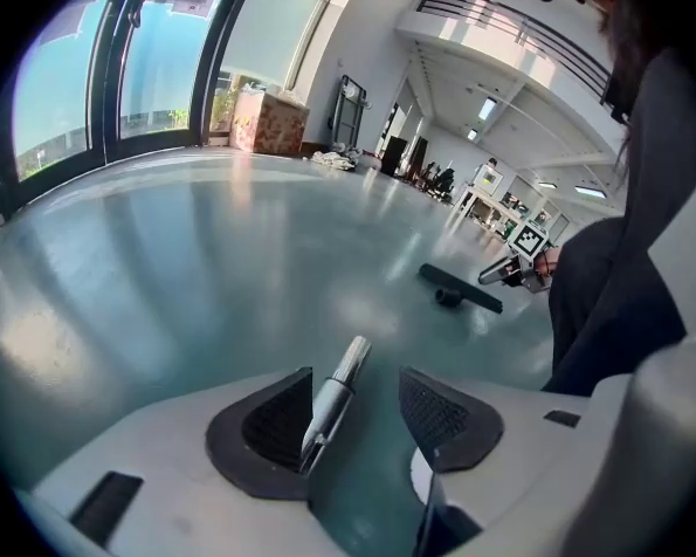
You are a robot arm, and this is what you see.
The camera sees pixel (246, 206) at a depth of 49.3 cm.
From the lens, pixel (353, 171) is about 171.3 cm away.
From the camera's viewpoint, the farther of pixel (414, 332) and pixel (329, 268) is pixel (329, 268).
The distance from the camera to pixel (293, 132) is 138.5 cm.
Measured from the camera, the farther of pixel (438, 126) and pixel (508, 293) is pixel (438, 126).
A string stretched from pixel (329, 268) to pixel (508, 293) would measure 85.3 cm.
